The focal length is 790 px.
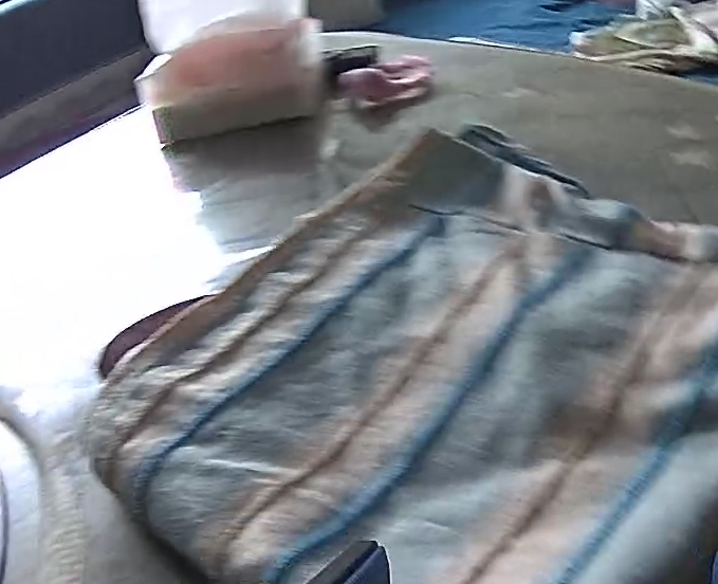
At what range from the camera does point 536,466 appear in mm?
207

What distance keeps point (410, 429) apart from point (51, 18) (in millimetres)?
1857

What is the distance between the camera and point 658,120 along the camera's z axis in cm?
44.6

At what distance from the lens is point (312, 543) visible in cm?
20.1

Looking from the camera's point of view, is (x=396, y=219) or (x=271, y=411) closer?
(x=271, y=411)

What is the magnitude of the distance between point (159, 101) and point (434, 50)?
23.7cm

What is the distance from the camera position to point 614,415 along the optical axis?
0.213 metres

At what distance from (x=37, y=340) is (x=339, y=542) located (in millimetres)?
234

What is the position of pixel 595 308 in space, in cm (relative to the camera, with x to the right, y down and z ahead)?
(7.8, 0.5, 25.1)

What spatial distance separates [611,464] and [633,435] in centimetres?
1.3

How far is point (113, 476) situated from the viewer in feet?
0.794

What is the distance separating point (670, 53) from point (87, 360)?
1353 millimetres

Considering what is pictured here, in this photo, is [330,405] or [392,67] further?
[392,67]

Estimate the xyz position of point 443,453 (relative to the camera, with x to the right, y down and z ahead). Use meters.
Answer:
(0.023, 0.046, 0.219)

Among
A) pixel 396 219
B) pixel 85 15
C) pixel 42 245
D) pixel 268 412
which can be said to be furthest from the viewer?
pixel 85 15

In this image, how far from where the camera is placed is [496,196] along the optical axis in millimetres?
314

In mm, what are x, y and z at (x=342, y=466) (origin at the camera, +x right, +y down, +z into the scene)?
(-6, 50, 225)

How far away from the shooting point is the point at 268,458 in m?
0.232

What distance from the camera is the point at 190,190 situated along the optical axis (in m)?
0.477

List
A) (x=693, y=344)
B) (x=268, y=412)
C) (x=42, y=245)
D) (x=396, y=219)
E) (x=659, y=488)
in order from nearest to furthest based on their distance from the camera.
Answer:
(x=659, y=488) < (x=693, y=344) < (x=268, y=412) < (x=396, y=219) < (x=42, y=245)

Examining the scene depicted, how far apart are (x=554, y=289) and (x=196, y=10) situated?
1.316 feet

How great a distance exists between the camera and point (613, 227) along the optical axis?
282mm

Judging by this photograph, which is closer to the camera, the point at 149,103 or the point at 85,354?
the point at 85,354
